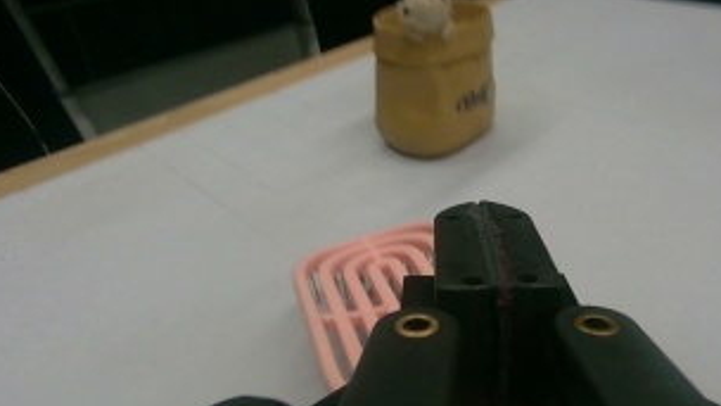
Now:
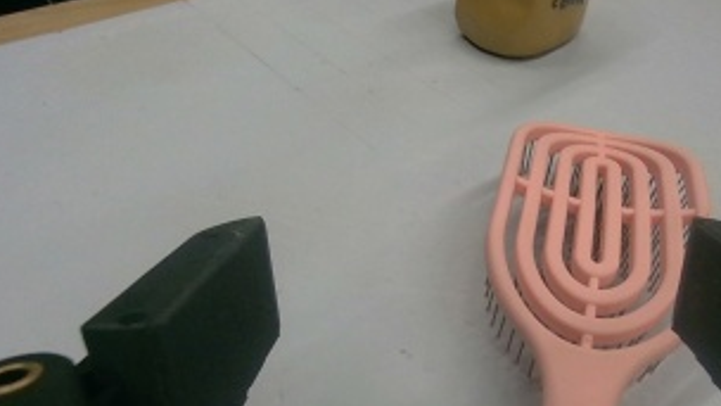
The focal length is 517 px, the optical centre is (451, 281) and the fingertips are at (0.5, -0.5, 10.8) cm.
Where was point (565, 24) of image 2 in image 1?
[474, 122]
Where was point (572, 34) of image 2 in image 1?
[485, 128]
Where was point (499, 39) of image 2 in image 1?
[416, 143]
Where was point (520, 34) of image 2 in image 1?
[433, 137]
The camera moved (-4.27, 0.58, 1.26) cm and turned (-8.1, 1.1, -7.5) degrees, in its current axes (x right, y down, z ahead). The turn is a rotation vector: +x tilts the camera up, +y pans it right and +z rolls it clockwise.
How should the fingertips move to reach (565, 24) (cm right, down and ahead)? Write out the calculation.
Same point in image 1: (474, 122)
Lens distortion: small
Corrected for the turn = (474, 122) rotated by (8.1, -1.1, 7.5) degrees = (492, 42)
Shift in x = 492 - 565 = -73 px
Pixels from centre = 492 - 451 = 41 px
Depth = (focal length · move right - pixels from centre · move ahead) / shift = (517 · (-4.27) - 41 · 1.26) / (-73) = (-2207.59 - 51.66) / (-73) = -2259.25 / (-73) = 30.9 cm
Right of the camera = (x - centre x) · depth / focal length = (565 - 451) · 30.9 / 517 = 6.8 cm
Down from the camera = (y - centre y) · depth / focal length = (24 - 281) · 30.9 / 517 = -15.4 cm
Offset = (right, down, depth) - fingertips = (6.8, -15.4, 30.9) - (0.5, -0.5, 10.8) = (6.3, -14.9, 20.1) cm
Between the fingers? no
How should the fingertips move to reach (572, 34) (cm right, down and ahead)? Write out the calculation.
Same point in image 1: (485, 128)
Lens distortion: small
Corrected for the turn = (485, 128) rotated by (8.1, -1.1, 7.5) degrees = (502, 51)
Shift in x = 502 - 572 = -70 px
Pixels from centre = 502 - 451 = 51 px
Depth = (focal length · move right - pixels from centre · move ahead) / shift = (517 · (-4.27) - 51 · 1.26) / (-70) = (-2207.59 - 64.26) / (-70) = -2271.85 / (-70) = 32.5 cm
Right of the camera ≈ 7.7 cm
Down from the camera ≈ -15.6 cm
Offset = (right, down, depth) - fingertips = (7.7, -15.6, 32.5) - (0.5, -0.5, 10.8) = (7.2, -15.1, 21.7) cm
Between the fingers? no
